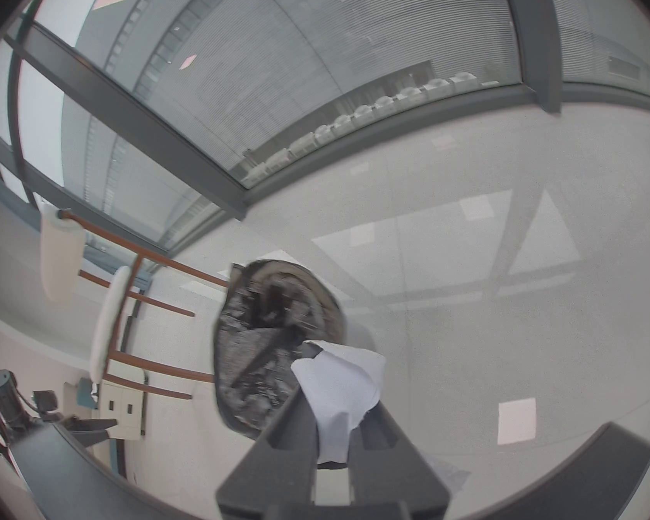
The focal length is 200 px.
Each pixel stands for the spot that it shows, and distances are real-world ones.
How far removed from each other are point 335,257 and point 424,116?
592 mm

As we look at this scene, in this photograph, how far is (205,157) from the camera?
0.860 m

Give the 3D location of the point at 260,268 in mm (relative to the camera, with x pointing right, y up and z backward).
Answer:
(-104, -13, -313)

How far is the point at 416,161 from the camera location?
568mm

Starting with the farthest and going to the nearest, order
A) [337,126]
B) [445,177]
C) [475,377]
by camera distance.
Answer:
[337,126], [445,177], [475,377]

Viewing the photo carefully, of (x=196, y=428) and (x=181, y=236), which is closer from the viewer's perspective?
(x=196, y=428)

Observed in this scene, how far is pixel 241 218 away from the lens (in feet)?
3.453

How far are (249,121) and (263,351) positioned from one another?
0.879 m

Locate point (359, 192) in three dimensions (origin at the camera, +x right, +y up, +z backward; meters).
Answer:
(0.113, 0.226, -0.649)

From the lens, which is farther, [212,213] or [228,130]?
[212,213]

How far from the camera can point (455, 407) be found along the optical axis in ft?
0.869

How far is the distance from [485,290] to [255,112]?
3.156ft

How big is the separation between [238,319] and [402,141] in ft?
2.467

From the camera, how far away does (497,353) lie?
0.267m

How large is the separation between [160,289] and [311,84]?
6.738ft

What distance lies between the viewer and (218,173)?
0.913 metres

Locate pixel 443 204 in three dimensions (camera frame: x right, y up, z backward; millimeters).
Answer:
(303, 145, -458)

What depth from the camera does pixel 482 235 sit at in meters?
0.371

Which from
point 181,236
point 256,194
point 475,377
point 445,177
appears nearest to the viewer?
point 475,377

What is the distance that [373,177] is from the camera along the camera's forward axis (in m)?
0.644

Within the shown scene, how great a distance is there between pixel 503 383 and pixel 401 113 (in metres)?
0.868

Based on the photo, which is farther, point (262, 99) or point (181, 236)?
point (181, 236)

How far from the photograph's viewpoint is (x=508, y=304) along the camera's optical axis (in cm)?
28.9
